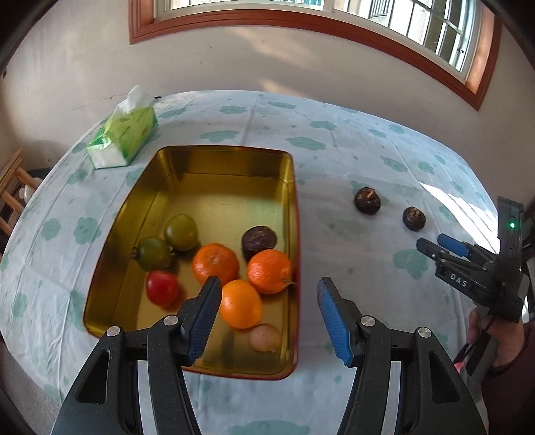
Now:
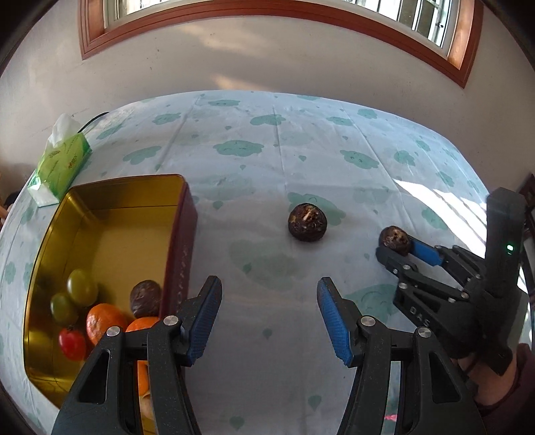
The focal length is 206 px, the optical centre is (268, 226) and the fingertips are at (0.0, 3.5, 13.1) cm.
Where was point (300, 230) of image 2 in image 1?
[365, 203]
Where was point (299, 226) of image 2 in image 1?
[364, 201]
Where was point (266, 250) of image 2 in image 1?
[342, 215]
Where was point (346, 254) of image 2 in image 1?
[392, 226]
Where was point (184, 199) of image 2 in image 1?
[293, 169]
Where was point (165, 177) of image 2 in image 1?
[273, 152]
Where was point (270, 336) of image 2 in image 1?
[352, 273]
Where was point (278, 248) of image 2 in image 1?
[350, 215]
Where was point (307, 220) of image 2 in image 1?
[370, 197]
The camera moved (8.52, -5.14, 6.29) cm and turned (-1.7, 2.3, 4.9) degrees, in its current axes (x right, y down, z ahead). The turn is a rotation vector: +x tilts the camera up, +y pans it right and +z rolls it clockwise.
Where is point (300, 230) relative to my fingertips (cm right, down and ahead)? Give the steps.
Same point in image 1: (365, 203)
Lens distortion: too large to triangulate
Depth ≈ 19.1 cm
Right of the camera = (x − centre x) × depth / focal length = (300 − 268) × 19.1 / 206 = 3.0 cm
Down from the camera = (y − centre y) × depth / focal length = (230 − 226) × 19.1 / 206 = 0.4 cm
From the fingertips = (right, down, depth) − fingertips = (3.0, 0.4, 19.1) − (0.0, 3.5, 13.1) = (3.0, -3.1, 6.0) cm
If I closed now, would that point be between the fingertips? no
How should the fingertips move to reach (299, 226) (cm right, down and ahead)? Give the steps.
Same point in image 1: (364, 201)
Lens distortion: too large to triangulate
Depth ≈ 19.1 cm
Right of the camera = (x − centre x) × depth / focal length = (299 − 268) × 19.1 / 206 = 2.9 cm
Down from the camera = (y − centre y) × depth / focal length = (226 − 226) × 19.1 / 206 = 0.0 cm
From the fingertips = (right, down, depth) − fingertips = (2.9, 0.0, 19.1) − (0.0, 3.5, 13.1) = (2.9, -3.5, 6.0) cm
If I closed now, would that point be between the fingertips? no
